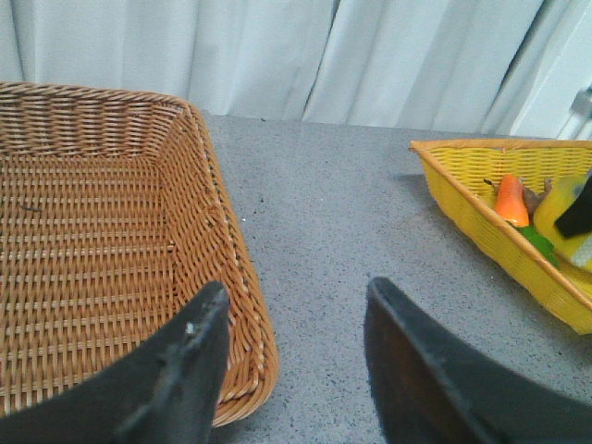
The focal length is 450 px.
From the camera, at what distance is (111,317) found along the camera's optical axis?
0.303 meters

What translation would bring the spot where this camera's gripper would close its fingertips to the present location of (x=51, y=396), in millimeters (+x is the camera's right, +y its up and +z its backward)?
(-136, -74, -139)

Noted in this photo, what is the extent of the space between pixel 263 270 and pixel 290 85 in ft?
0.976

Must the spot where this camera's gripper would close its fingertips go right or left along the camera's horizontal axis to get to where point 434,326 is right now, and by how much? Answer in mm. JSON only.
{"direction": "right", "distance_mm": 26}

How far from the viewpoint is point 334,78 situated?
0.623 m

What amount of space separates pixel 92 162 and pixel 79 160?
1.1cm

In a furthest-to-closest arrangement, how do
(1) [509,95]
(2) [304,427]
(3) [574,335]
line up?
(1) [509,95]
(3) [574,335]
(2) [304,427]

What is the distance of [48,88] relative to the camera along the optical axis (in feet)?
1.338

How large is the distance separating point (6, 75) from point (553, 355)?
605 mm

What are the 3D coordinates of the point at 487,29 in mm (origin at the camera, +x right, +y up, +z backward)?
(278, 253, -668)

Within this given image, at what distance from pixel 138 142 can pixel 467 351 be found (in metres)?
0.427

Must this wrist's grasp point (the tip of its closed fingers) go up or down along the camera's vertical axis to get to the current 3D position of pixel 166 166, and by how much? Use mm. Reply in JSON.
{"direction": "up", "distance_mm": 69}

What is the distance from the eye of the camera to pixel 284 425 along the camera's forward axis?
0.954ft

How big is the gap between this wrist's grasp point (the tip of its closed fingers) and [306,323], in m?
0.252

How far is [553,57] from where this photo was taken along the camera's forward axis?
0.746 metres

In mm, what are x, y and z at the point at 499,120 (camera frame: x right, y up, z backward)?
(352, 144, -799)

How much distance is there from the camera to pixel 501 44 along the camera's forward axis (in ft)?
2.278

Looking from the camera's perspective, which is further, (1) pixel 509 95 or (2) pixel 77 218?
(1) pixel 509 95

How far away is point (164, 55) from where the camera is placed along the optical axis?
0.533 meters

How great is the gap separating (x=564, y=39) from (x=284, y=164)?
1.696ft

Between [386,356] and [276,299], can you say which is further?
[276,299]

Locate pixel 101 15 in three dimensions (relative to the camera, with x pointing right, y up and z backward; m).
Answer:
(-0.205, 0.197, -0.483)

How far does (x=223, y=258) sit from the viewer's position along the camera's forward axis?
311 mm

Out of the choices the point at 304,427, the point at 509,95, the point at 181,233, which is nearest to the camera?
the point at 304,427

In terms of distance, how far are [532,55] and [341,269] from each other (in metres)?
0.533

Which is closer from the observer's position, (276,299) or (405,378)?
(405,378)

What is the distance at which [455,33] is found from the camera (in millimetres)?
649
